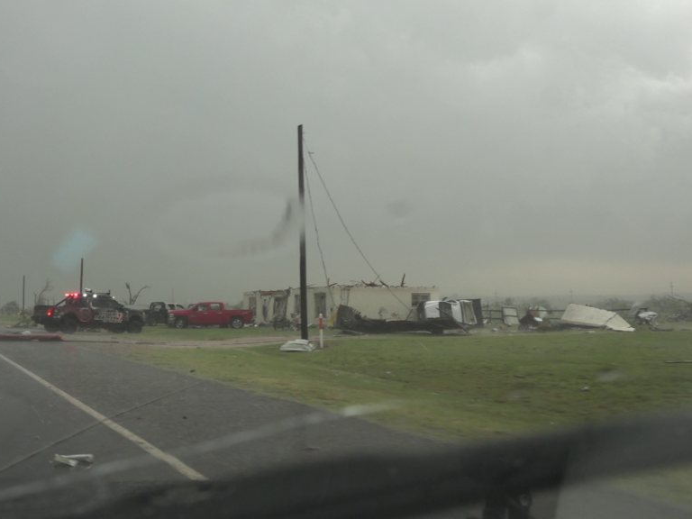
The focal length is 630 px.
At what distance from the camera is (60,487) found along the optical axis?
5335 millimetres

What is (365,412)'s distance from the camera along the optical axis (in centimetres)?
907

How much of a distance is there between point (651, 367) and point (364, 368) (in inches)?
269

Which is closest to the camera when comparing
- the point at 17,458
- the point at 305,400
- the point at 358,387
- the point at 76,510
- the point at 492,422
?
the point at 76,510

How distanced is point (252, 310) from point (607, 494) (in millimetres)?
42027

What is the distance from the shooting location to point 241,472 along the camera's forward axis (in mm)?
5637

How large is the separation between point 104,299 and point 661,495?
35.1 meters

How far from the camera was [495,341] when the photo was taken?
23.1 m

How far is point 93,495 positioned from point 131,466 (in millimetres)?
1085

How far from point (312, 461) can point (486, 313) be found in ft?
124

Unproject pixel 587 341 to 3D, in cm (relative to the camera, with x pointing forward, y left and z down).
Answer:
(2033, -789, 270)

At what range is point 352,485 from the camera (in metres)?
4.58

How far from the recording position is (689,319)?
3648cm

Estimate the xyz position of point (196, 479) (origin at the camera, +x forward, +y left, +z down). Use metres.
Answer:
(5.48, 1.27, 1.89)

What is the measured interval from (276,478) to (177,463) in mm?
1600

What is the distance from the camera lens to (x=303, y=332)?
2243cm

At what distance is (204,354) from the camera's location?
789 inches

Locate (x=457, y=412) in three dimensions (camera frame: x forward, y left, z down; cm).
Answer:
(949, -169, 231)

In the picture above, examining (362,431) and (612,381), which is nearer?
(362,431)

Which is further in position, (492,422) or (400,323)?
(400,323)

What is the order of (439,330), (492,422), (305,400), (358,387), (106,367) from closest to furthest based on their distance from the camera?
(492,422), (305,400), (358,387), (106,367), (439,330)

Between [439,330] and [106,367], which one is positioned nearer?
[106,367]

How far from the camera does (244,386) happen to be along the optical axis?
12060 mm
